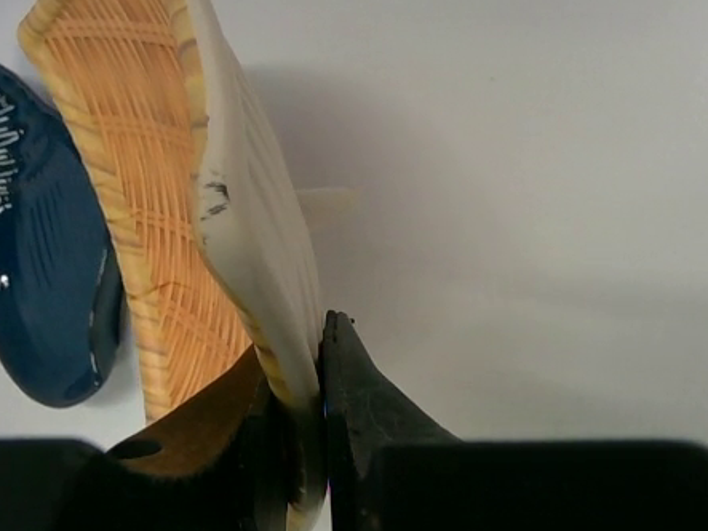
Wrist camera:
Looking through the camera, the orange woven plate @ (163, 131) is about 18.8 centimetres away.
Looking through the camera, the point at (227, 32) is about 29.3 centimetres away.
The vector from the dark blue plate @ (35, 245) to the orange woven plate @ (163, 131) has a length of 21.6 centimetres.
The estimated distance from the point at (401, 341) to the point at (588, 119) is 10.4 centimetres.
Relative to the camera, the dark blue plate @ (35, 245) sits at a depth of 36.0 centimetres.
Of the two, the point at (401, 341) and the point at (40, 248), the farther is the point at (40, 248).
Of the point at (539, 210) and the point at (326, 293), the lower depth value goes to the point at (539, 210).
